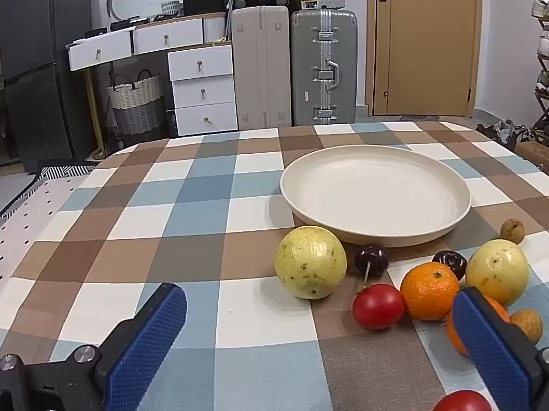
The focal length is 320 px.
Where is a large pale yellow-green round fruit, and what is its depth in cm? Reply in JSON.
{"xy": [310, 259], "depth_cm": 19.7}
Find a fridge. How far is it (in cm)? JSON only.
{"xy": [60, 107], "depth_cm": 136.6}
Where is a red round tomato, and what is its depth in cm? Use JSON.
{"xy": [379, 305], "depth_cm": 18.5}
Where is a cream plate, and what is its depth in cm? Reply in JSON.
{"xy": [388, 195], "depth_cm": 34.3}
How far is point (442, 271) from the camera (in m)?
0.194
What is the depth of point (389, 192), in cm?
35.0
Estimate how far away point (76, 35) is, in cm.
136.0
